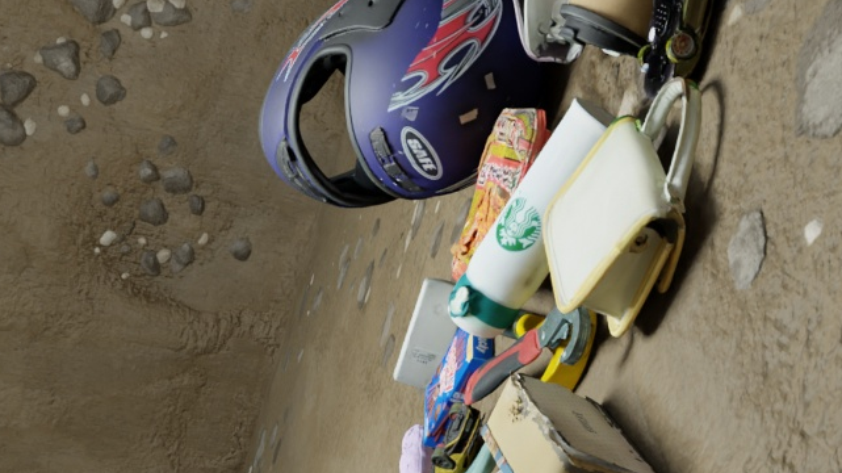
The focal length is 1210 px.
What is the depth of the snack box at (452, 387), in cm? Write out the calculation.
Edge pixels: (480, 337), (423, 445)
True span across the line of sight ≈ 13.6 cm
Span in the image = sqrt((480 - 423)^2 + (445 - 337)^2) = 122 px
Distance = focal length * true span / span in the image = 1210 * 13.6 / 122 = 134.9 cm
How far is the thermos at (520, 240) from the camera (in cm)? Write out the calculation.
Edge pixels: (605, 112), (469, 332)
True span across the line of sight ≈ 22.7 cm
Span in the image = sqrt((605 - 469)^2 + (332 - 112)^2) = 259 px
Distance = focal length * true span / span in the image = 1210 * 22.7 / 259 = 106.1 cm
